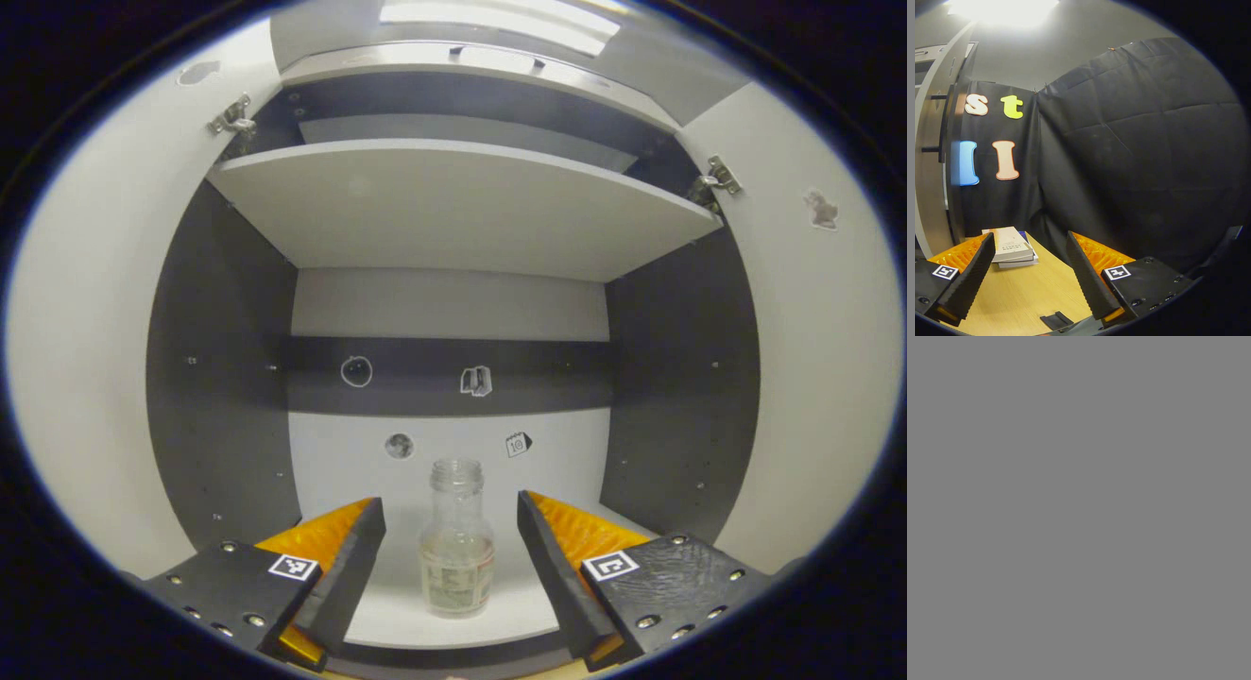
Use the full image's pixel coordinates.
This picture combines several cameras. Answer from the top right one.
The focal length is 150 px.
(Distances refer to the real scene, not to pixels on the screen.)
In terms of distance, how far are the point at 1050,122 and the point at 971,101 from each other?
611 mm

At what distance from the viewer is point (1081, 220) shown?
0.832 m

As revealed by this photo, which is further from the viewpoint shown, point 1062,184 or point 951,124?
point 1062,184

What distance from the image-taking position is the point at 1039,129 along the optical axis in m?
1.127

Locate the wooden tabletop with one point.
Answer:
(1012, 299)

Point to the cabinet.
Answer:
(928, 163)

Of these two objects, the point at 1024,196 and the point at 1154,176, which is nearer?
the point at 1154,176

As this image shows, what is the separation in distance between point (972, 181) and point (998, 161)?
0.252 metres

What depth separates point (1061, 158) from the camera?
3.156 ft

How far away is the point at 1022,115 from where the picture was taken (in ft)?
3.490

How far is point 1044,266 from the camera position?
1.620 feet

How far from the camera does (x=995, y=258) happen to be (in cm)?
38.6

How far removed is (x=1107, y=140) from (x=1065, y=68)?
4.057ft

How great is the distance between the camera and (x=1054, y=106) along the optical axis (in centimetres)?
102.4

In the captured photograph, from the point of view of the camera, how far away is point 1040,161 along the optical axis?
1.070 meters

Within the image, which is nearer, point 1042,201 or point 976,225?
point 976,225

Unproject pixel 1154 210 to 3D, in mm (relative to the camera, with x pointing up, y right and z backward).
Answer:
(-205, 348, -609)

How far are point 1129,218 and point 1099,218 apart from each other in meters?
0.175

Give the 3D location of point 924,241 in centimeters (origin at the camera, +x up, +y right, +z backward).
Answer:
(-11.9, -19.7, -8.7)
